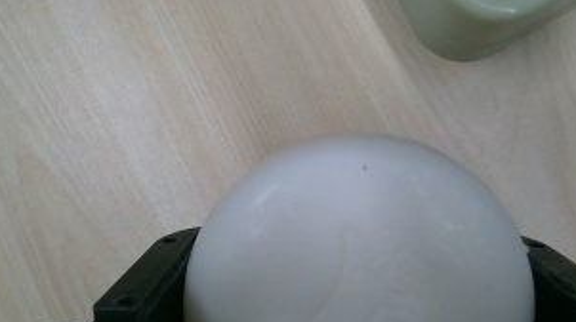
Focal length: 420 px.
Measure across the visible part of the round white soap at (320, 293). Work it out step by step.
True size ≈ 6.3 cm
Endpoints: (185, 293), (533, 293)
Size in pixels = 533 - 185 = 348 px
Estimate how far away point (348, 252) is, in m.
0.068
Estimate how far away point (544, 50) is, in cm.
15.1
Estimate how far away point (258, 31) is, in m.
0.154
